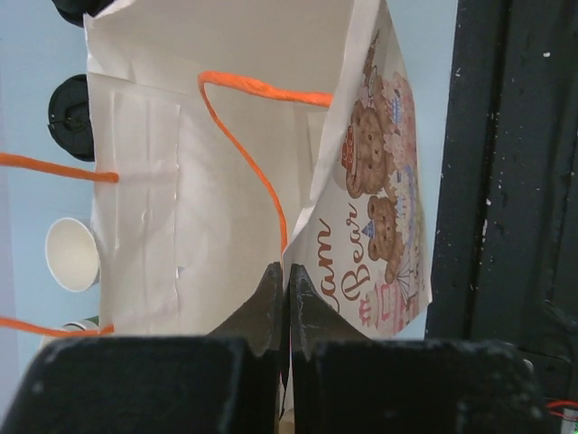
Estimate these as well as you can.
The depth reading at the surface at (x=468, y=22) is 31 cm.
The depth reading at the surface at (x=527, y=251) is 31 cm.
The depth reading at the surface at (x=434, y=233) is 35 cm.
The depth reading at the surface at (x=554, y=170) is 30 cm.
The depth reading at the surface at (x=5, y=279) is 62 cm.
